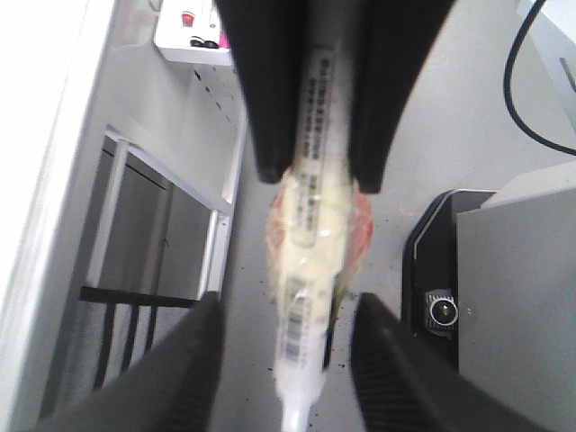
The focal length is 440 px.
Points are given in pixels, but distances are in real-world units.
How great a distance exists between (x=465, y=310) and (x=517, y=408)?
0.20m

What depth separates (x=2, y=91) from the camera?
0.845ft

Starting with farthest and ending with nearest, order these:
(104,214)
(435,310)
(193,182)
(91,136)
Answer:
(435,310), (193,182), (104,214), (91,136)

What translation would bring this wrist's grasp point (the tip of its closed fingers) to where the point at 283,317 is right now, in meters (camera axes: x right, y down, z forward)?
(-0.001, -0.004, -0.007)

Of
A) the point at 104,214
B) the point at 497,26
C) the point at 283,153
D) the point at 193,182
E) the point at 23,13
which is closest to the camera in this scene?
the point at 283,153

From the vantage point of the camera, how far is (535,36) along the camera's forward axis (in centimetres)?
41.4

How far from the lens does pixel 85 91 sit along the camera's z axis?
0.948 ft

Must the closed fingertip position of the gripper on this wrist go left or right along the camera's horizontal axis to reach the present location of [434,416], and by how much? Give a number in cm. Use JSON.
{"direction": "right", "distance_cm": 2.2}

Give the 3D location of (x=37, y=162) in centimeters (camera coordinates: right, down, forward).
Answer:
(-15.1, -2.1, 26.9)

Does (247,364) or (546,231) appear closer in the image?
(546,231)

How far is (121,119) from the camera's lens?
1.258 feet

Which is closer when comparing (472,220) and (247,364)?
(472,220)

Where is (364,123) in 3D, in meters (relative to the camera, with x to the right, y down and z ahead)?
(0.015, -0.014, 0.085)

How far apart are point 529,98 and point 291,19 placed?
3.847 feet

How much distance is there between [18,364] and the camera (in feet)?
0.83

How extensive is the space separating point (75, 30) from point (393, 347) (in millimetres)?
294

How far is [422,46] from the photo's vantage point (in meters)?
0.07

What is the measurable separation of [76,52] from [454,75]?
3.366ft

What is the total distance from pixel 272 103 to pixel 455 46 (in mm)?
1207

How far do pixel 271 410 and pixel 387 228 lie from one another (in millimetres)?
482

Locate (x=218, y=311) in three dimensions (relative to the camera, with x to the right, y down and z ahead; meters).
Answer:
(-0.016, 0.026, 0.103)

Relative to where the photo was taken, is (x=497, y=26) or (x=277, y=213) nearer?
(x=277, y=213)

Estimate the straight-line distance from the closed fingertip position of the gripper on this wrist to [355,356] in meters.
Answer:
0.02

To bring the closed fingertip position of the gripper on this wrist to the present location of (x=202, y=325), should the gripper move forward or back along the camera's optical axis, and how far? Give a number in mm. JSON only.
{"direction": "back", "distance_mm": 24}

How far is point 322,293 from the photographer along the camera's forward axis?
102mm

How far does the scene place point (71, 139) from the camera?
281 mm

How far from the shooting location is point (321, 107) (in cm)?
8.8
